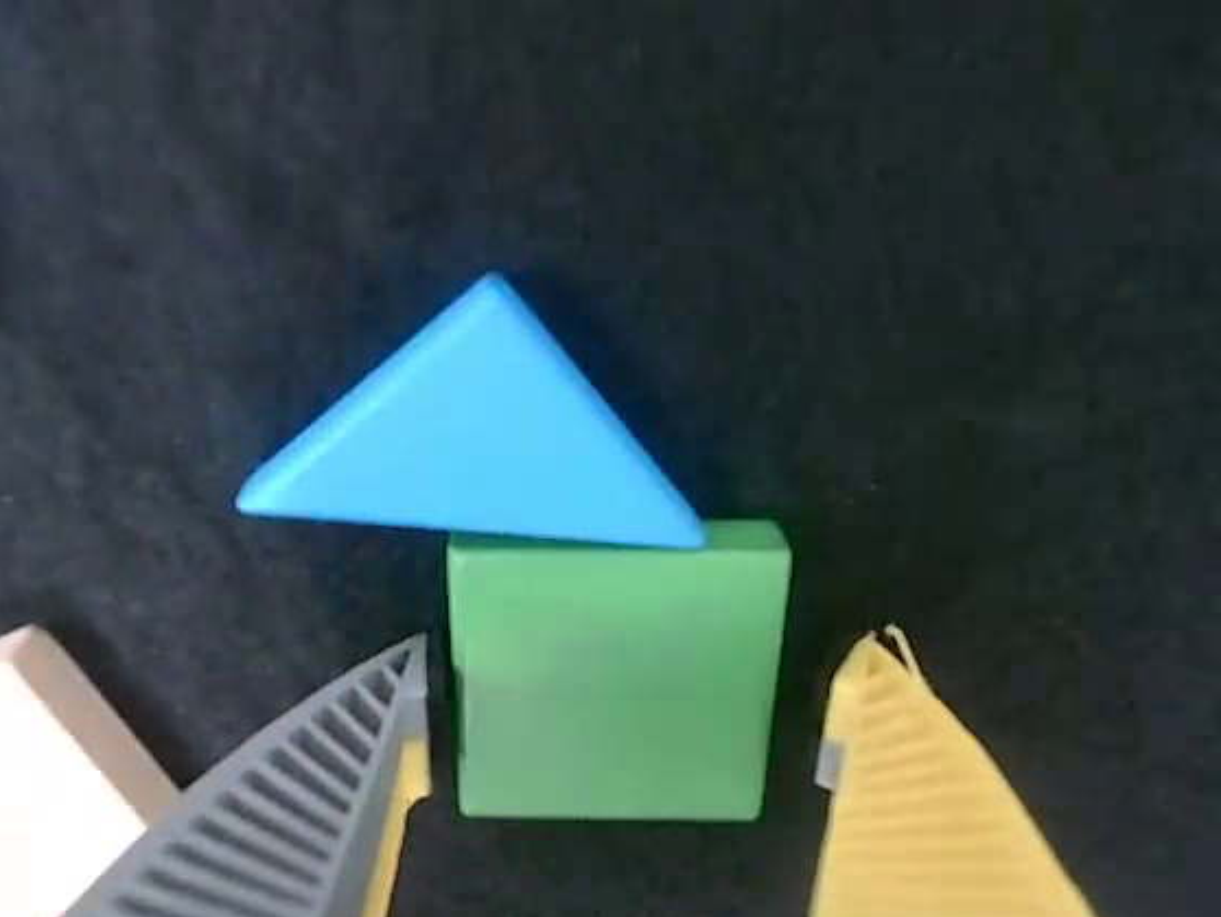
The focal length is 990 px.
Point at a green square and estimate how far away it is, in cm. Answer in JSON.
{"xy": [615, 668], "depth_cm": 10.5}
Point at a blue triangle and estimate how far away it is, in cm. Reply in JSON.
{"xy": [480, 432], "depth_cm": 9.3}
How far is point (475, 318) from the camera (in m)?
0.089
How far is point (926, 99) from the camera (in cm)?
8.8
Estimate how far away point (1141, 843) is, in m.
0.123
